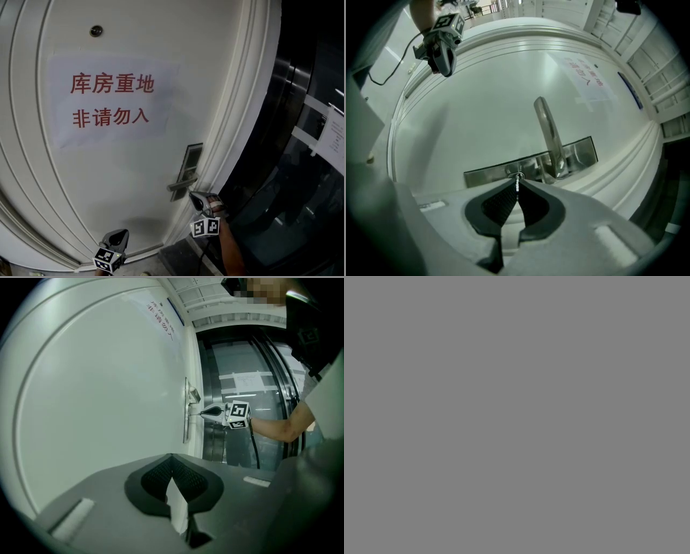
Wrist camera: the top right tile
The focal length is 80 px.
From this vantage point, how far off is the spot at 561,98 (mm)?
194
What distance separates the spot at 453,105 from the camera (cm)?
21.7
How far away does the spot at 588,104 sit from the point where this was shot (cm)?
18.5
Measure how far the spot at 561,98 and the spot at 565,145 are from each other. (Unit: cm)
12.9
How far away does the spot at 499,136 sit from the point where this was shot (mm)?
184
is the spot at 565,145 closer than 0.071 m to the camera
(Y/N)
N
